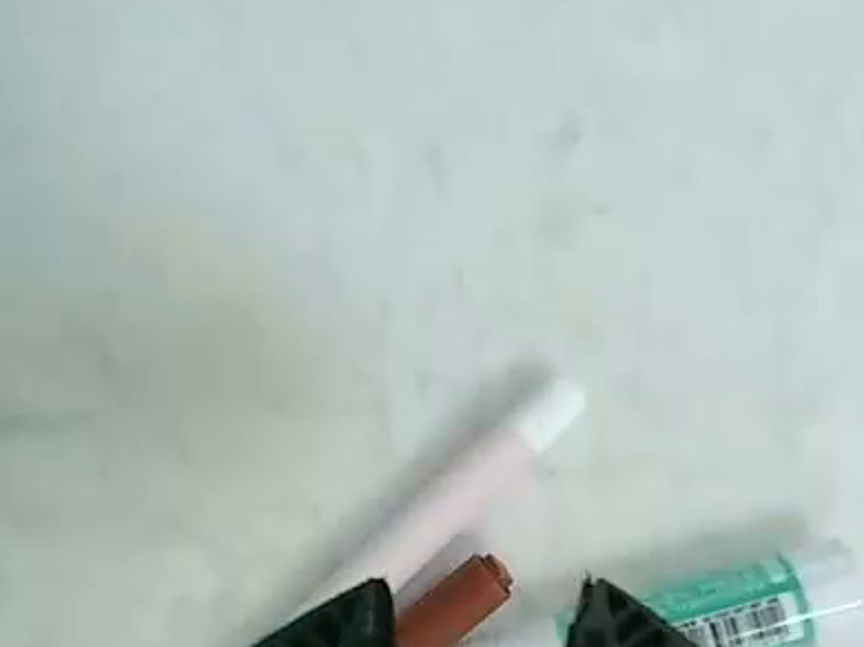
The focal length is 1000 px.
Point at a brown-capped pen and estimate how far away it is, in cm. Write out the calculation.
Position in the image: (446, 608)
Endpoints: (426, 589), (463, 639)
Size in pixels = sqrt((463 - 426)^2 + (639 - 589)^2) = 62 px
Real size: about 1.4 cm
Distance = focal length * real size / size in pixels = 1000 * 1.4 / 62 = 22.6 cm
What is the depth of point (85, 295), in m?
0.234
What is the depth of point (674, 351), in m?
0.232
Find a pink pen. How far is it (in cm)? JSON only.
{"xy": [461, 475], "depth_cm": 23.3}
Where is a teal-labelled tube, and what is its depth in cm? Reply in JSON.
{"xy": [738, 603], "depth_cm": 21.3}
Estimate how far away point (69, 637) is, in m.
0.232
